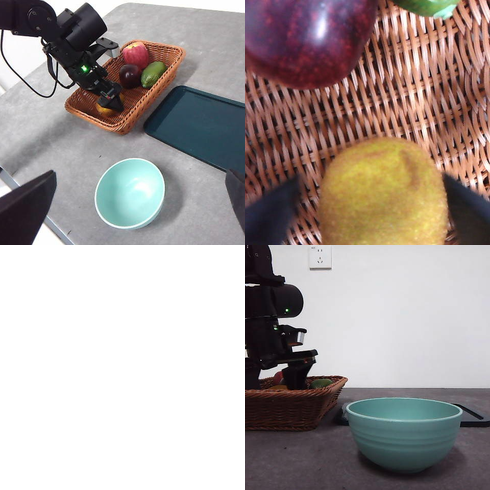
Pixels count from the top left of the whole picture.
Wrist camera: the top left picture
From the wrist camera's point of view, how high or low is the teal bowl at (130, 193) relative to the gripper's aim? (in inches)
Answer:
8.2 down
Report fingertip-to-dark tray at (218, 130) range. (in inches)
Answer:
15.0
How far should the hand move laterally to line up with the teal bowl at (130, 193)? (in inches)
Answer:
0.8 to the left
